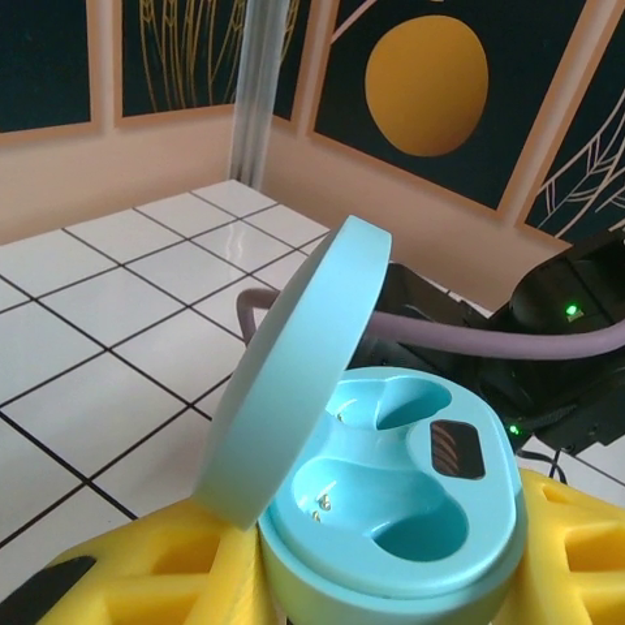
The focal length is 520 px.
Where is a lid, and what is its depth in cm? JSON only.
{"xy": [283, 383], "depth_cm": 6.5}
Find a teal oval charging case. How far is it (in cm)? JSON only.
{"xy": [375, 478], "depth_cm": 8.1}
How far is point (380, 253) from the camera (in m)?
0.080
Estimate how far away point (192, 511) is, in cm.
7.4
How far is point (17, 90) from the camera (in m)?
0.501
